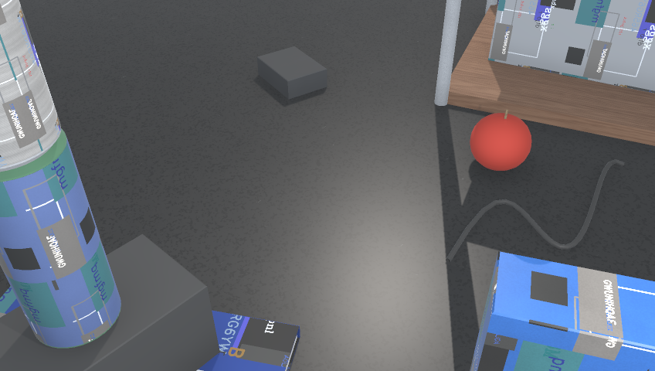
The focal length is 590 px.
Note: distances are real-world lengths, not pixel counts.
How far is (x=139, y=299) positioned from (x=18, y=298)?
0.075 metres

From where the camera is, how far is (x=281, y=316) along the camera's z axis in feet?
1.599

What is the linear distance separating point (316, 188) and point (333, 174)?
31 millimetres

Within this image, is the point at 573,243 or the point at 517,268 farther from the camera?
the point at 573,243

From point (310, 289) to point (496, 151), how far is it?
0.802 ft

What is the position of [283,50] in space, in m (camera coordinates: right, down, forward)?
(-0.060, -0.185, 0.814)

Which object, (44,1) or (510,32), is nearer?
(510,32)

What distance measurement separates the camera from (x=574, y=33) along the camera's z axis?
737 millimetres

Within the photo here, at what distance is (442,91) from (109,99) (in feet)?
1.395

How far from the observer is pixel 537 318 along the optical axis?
0.837 feet

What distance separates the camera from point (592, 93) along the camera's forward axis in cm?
73.4

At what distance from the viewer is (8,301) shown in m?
0.484

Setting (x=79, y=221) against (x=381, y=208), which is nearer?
(x=79, y=221)

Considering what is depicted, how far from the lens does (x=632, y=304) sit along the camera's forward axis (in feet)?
0.856

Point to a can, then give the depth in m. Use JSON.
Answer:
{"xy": [55, 251], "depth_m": 0.311}

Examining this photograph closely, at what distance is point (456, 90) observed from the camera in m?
0.743

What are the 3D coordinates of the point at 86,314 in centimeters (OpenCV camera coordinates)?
(-14.0, 7.5, 34.5)

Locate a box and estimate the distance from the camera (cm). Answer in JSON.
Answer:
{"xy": [292, 72], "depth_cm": 76.4}

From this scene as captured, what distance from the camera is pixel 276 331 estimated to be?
458 millimetres
